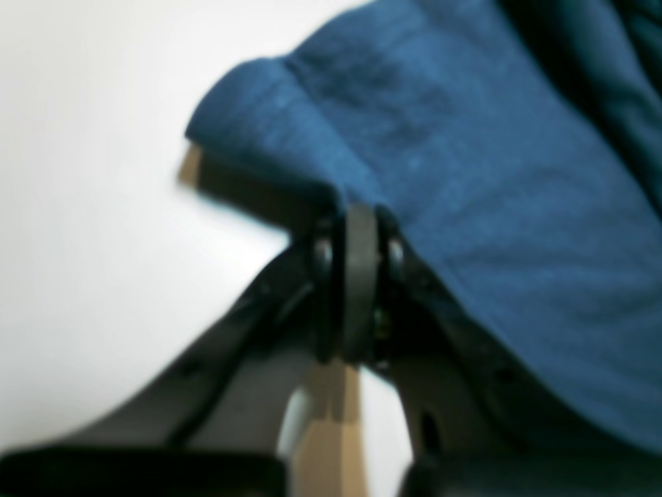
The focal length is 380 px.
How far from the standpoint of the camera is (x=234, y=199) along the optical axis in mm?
121

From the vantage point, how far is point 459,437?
0.064 meters

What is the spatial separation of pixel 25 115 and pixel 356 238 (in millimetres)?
102

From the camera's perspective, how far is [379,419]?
118mm

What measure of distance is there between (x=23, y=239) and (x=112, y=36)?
2.74 inches

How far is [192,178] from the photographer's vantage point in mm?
119

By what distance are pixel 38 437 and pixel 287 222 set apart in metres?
0.087

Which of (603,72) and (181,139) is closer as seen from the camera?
(181,139)

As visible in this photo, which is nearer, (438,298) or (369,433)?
(438,298)

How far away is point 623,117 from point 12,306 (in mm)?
247

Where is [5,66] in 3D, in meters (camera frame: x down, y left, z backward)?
(-0.053, 0.095, -0.113)

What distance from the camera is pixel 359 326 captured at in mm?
102

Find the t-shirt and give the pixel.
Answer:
(519, 208)

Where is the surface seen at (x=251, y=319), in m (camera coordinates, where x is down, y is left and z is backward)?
(0.014, 0.016, -0.074)

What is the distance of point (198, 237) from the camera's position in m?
0.116

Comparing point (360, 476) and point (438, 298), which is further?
point (360, 476)

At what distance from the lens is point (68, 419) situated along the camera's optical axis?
9.9 cm

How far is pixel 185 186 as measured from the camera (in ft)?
0.388
